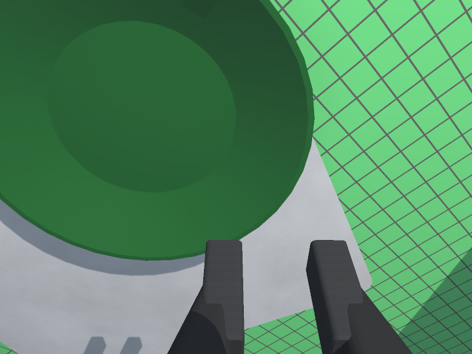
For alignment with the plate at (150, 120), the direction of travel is left.
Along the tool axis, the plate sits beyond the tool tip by 11.8 centimetres.
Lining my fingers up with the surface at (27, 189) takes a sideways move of 12.2 centimetres left.
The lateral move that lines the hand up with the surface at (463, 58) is 10.7 centimetres right.
